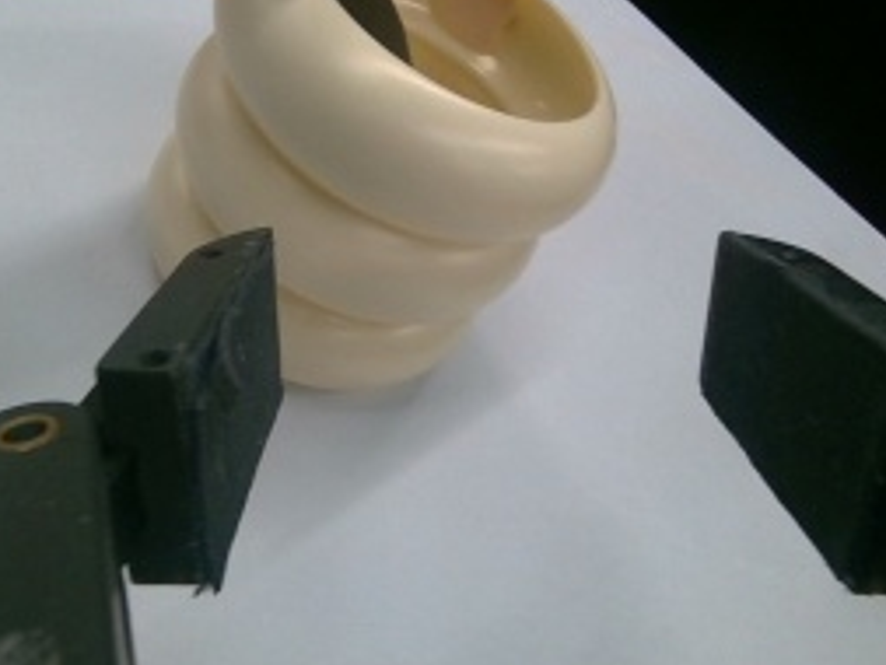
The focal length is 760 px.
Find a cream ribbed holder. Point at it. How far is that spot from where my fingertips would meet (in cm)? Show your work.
Where the fingertips would meet: at (484, 290), depth: about 11.2 cm
Cream ribbed holder: at (407, 166), depth: about 15.2 cm
Ahead = object depth - fingertip depth = 15.2 - 11.2 = 4.0 cm
Right of the fingertips: about -1.2 cm
Down from the fingertips: about -2.4 cm
Straight-line distance = sqrt(ahead^2 + right^2 + down^2) = sqrt(4.0^2 + (-1.2)^2 + (-2.4)^2) = 4.8 cm
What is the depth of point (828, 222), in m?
0.471
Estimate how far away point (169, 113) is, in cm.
25.7
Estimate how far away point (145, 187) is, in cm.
23.1
